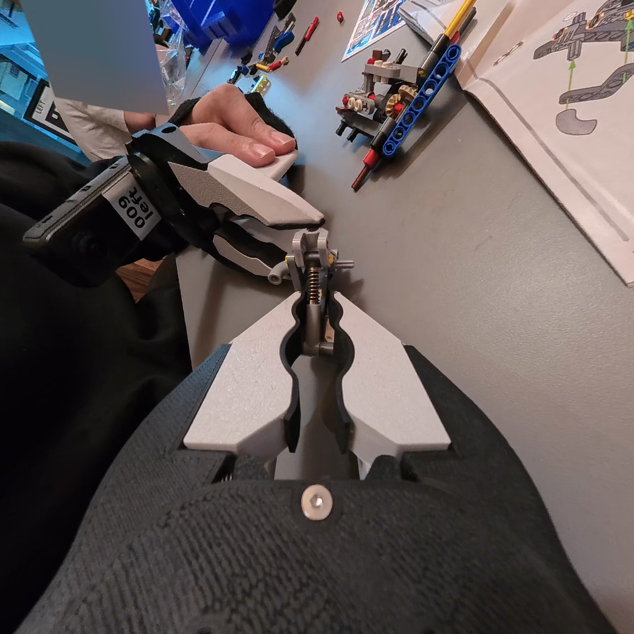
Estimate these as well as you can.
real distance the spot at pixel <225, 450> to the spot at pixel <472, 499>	5.4 centimeters
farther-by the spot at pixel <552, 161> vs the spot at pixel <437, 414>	3.9 centimeters
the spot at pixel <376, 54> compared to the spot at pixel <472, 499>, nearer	the spot at pixel <472, 499>
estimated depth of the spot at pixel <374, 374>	8.2 centimeters
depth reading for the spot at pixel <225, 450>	6.3 centimeters
